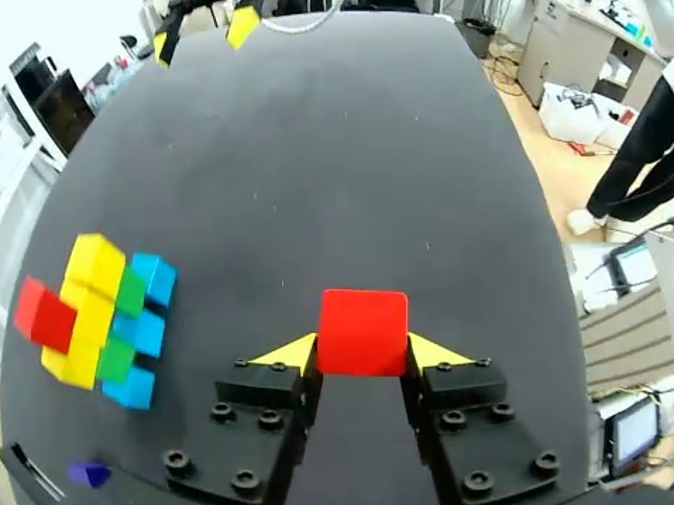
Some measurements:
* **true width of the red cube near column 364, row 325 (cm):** 3
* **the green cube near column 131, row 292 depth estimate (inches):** 6
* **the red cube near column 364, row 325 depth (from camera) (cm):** 10
